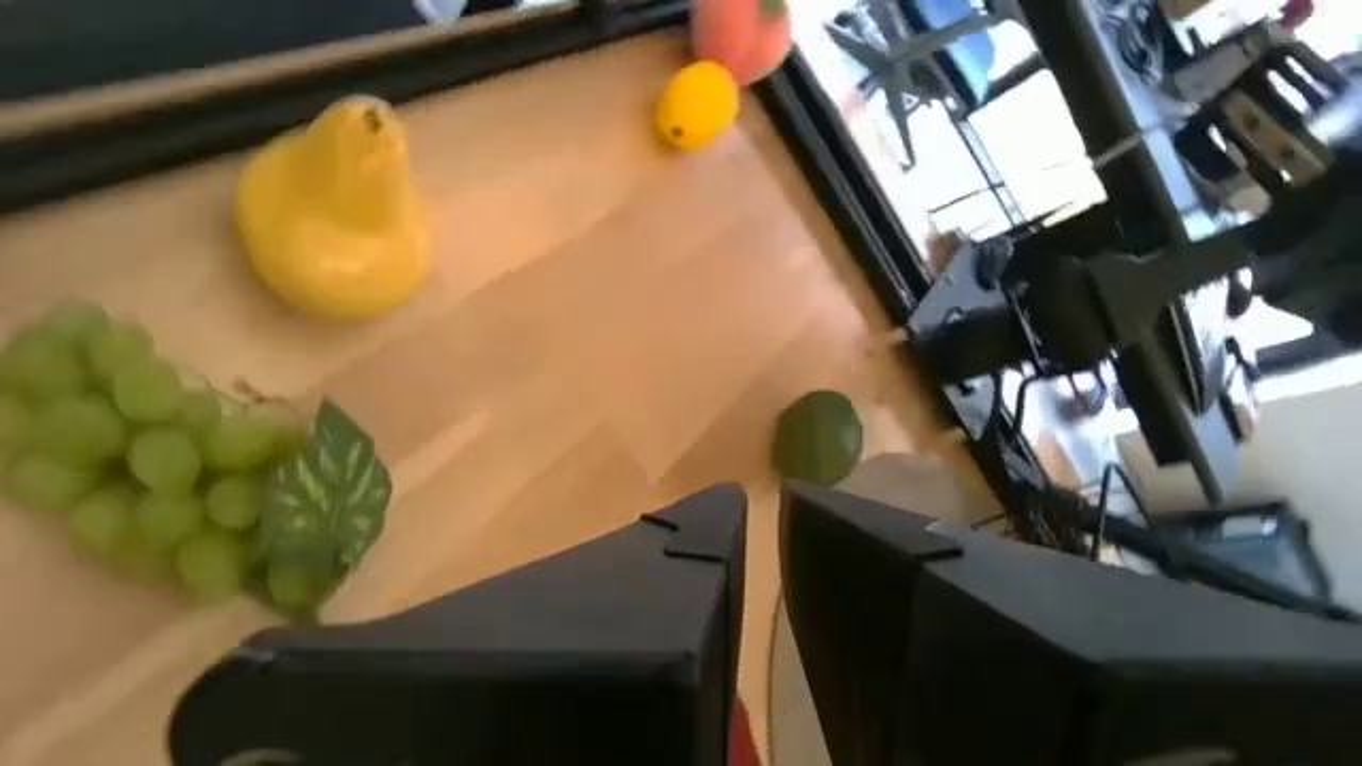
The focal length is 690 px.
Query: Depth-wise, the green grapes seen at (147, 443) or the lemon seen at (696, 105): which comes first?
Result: the green grapes
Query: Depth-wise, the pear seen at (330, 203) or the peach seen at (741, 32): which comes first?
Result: the pear
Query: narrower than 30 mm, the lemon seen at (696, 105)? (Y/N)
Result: N
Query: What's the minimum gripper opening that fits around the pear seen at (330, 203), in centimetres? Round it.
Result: 7 cm
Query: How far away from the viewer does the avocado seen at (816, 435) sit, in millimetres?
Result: 448 mm
